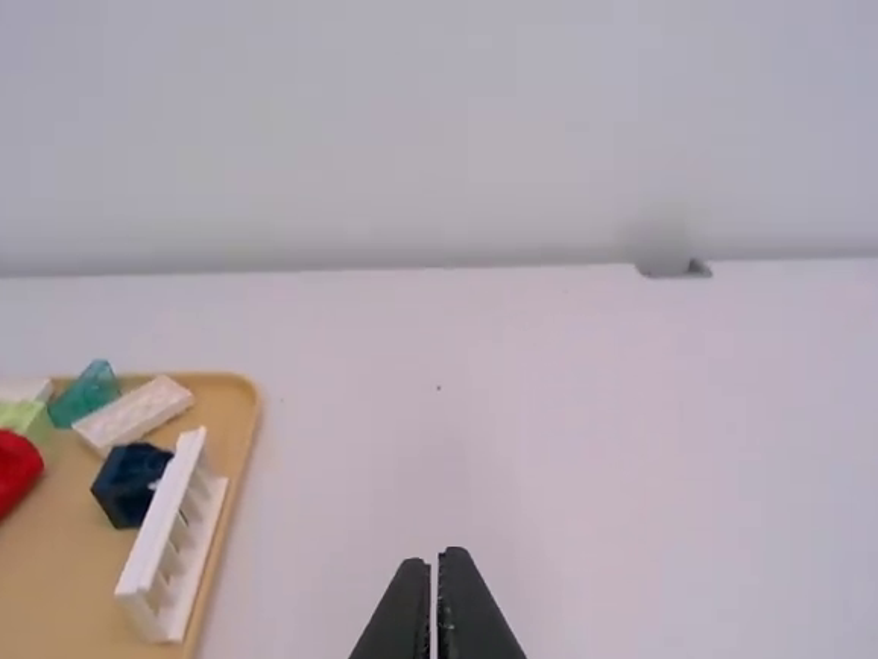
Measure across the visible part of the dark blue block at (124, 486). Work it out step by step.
Physical size ≈ 4.2 cm
Endpoints: (109, 520), (145, 443)
Apparent size = √((145 - 109)² + (520 - 443)²) = 85 px
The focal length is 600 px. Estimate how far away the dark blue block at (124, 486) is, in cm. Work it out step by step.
Depth = focal length · physical size / apparent size = 600 · 4.2 / 85 = 29.6 cm
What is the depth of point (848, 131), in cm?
52.2
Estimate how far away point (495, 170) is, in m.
0.528
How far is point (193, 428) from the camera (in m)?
0.369
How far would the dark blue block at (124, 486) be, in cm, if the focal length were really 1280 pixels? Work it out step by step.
Depth = focal length · physical size / apparent size = 1280 · 4.2 / 85 = 63.2 cm
